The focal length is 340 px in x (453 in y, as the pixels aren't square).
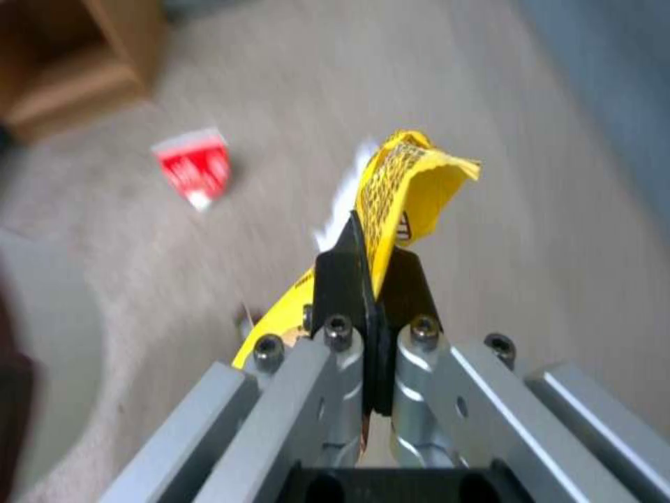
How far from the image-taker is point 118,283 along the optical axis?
69.1 centimetres

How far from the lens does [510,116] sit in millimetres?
684

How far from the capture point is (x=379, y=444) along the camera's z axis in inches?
17.02

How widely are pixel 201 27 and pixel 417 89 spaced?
2.615 ft

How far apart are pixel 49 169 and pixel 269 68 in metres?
0.642

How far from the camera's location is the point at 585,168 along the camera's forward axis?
0.583 metres

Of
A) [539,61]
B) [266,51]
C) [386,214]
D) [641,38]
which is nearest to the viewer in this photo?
[386,214]

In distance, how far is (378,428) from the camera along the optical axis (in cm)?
44.1

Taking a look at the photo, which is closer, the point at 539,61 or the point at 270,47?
the point at 539,61

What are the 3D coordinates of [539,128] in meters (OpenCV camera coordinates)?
(0.393, -0.176, 0.651)

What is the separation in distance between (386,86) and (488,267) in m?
0.442

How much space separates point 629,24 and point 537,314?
0.292 m

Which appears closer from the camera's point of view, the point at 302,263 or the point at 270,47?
the point at 302,263

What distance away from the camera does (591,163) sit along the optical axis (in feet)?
1.894

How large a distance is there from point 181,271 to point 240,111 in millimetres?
385

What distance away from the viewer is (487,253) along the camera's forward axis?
0.545 metres

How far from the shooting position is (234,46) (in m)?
1.061

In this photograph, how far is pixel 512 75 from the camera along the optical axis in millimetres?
746

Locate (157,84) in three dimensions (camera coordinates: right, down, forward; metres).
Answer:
(-0.538, -0.376, 1.018)

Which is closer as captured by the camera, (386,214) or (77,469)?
(386,214)

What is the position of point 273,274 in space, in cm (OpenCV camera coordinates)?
(-11.1, 3.2, 61.1)

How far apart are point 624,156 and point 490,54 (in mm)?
397

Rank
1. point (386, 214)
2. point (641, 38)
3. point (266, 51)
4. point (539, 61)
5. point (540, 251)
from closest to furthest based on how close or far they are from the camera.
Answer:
point (386, 214) → point (641, 38) → point (540, 251) → point (539, 61) → point (266, 51)
